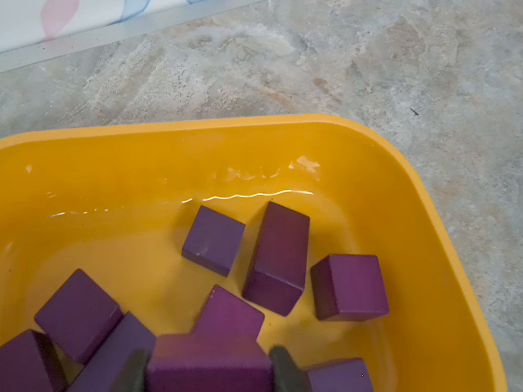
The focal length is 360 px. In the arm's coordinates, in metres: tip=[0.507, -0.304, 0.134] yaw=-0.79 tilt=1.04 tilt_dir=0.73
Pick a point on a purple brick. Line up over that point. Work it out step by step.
Purple brick: at (210, 381)
Going straight down, the gripper lands at: (210, 359)
Offset right in the picture: about -0.003 m
Offset up in the picture: about -0.006 m
Picture right, in the arm's axes = (cos(yaw), sin(yaw)) = (cos(-0.79), sin(-0.79)) = (0.704, -0.710)
Picture up, in the arm's axes = (-sin(yaw), cos(yaw)) = (0.710, 0.704)
Move = offset right * picture right + offset up * picture up = -0.003 * (0.704, -0.710) + (-0.006) * (0.710, 0.704) = (-0.006, -0.002) m
New position = tip + move = (0.507, -0.304) + (-0.006, -0.002) = (0.501, -0.306) m
Length of the move = sqrt((-0.006)^2 + (-0.002)^2) = 0.006 m
Lined up already (within 0.02 m)? 0.006 < 0.02, so yes
